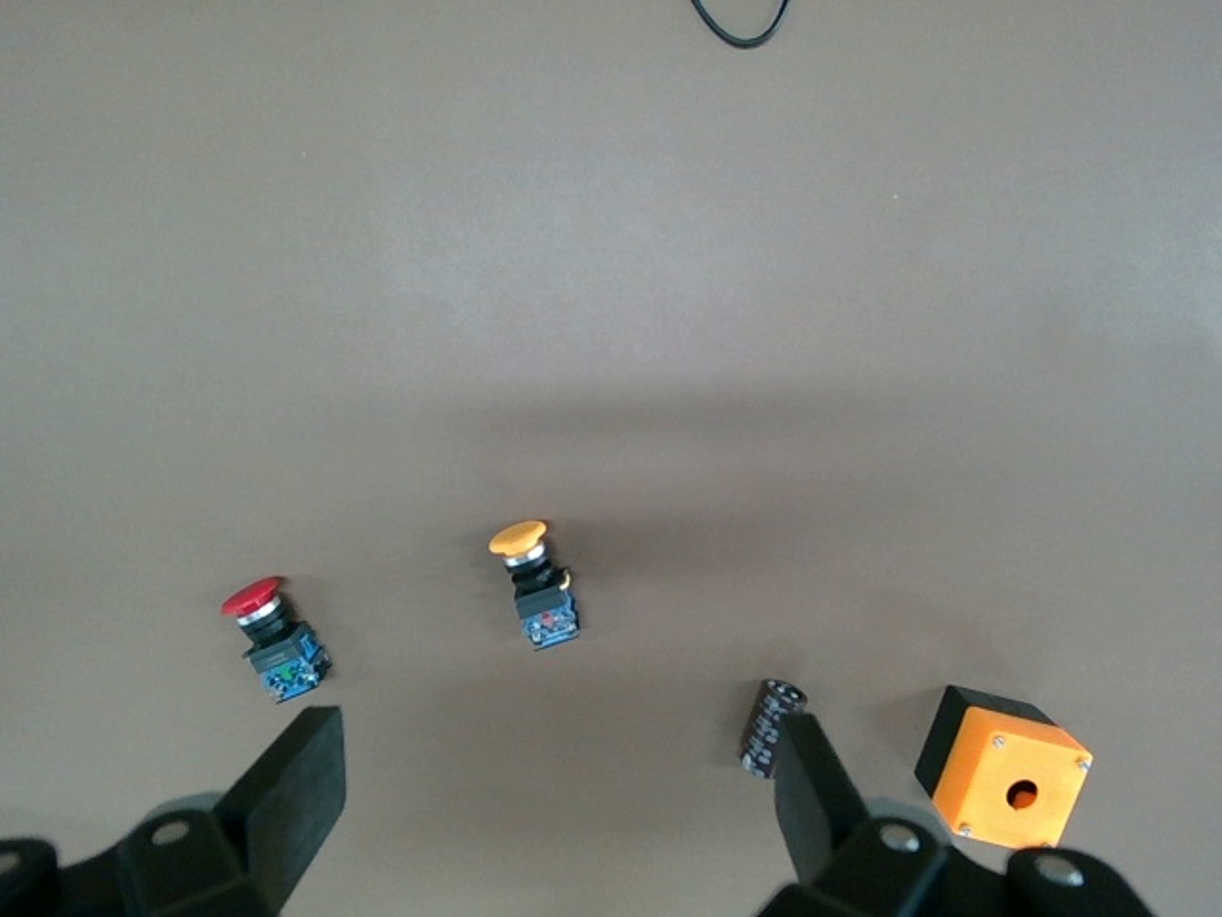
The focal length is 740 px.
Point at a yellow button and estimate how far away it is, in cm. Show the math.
Position in the image: (520, 539)
Edge pixels: (493, 552), (544, 526)
Apparent span = √((544 - 493)² + (552 - 526)²) = 57 px
Real span ≈ 3.7 cm
Distance from the camera = focal length · real span / apparent span = 740 · 3.7 / 57 = 48.0 cm
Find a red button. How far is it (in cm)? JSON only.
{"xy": [249, 600], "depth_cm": 48.0}
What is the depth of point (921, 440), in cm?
49.8
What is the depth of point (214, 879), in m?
0.10
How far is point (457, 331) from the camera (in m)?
0.48
